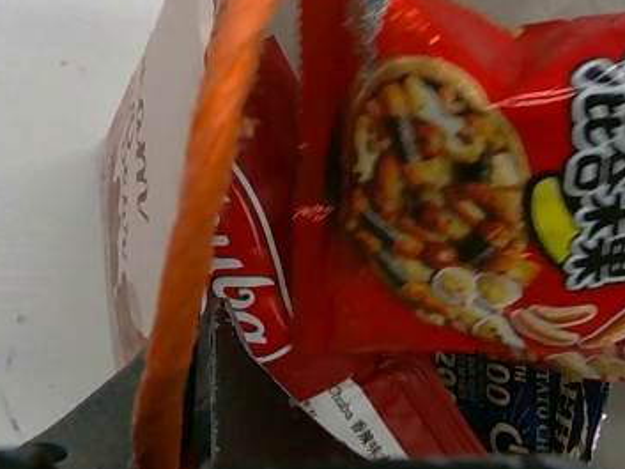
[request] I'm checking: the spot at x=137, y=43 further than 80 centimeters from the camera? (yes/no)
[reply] no
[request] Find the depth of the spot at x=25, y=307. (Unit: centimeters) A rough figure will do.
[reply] The camera is 37 centimeters from the spot at x=25, y=307.
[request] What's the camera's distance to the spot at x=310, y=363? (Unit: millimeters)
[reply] About 211 millimeters.
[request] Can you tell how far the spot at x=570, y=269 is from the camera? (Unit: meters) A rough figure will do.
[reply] About 0.16 meters.
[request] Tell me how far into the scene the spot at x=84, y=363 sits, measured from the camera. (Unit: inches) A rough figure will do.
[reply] Close to 15 inches.
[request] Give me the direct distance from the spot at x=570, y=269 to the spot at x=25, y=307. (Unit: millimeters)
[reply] roughly 298 millimeters
